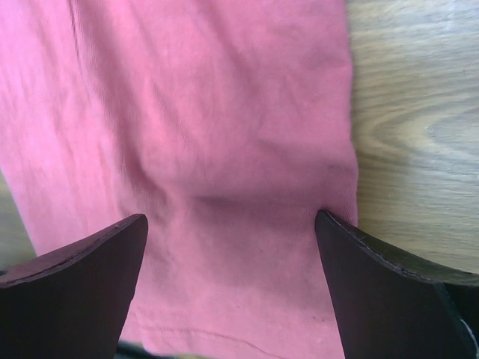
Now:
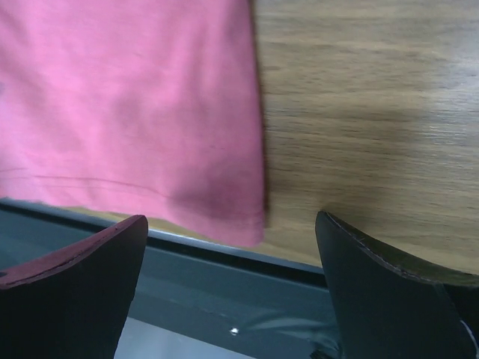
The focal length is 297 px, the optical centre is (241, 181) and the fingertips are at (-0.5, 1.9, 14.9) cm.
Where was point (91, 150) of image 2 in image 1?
[198, 307]
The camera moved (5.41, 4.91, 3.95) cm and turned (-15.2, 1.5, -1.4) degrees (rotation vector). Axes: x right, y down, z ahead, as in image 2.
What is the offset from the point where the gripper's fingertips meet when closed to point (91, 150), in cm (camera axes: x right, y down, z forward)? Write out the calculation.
In image 1: (198, 307)
Lens distortion: small
Corrected for the turn = (198, 307) rotated by (15.2, -1.5, 1.4) degrees = (191, 221)
Disparity in x = 191 − 91 = 100 px
Pixels from centre = 191 − 241 = -50 px
Depth = (focal length × move right − pixels from centre × move ahead) / disparity = (297 × 5.41 − (-50) × 3.95) / 100 = (1606.77 − (-197.5)) / 100 = 1804.27 / 100 = 18.0 cm
Right of the camera = (x − centre x) × depth / focal length = (91 − 241) × 18.0 / 297 = -9.1 cm
Down from the camera = (y − centre y) × depth / focal length = (150 − 181) × 18.0 / 297 = -1.9 cm
Offset = (right, down, depth) − fingertips = (-9.1, -1.9, 18.0) − (-0.5, 1.9, 14.9) = (-8.6, -3.8, 3.1) cm
Between the fingers? no
